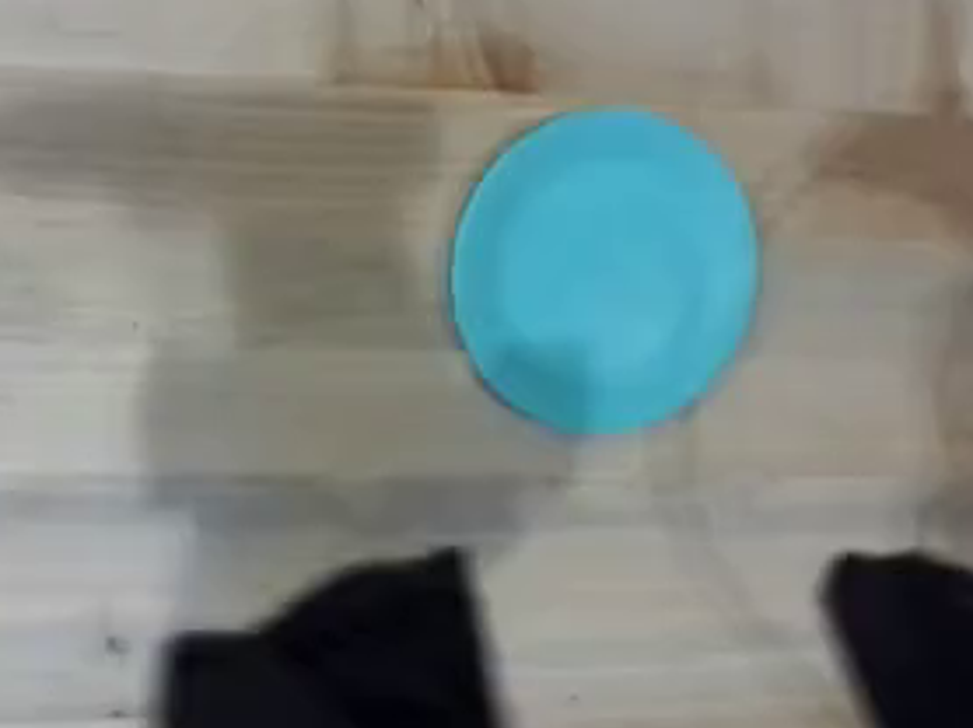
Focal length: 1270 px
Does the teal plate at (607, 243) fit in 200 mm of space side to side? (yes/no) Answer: Yes
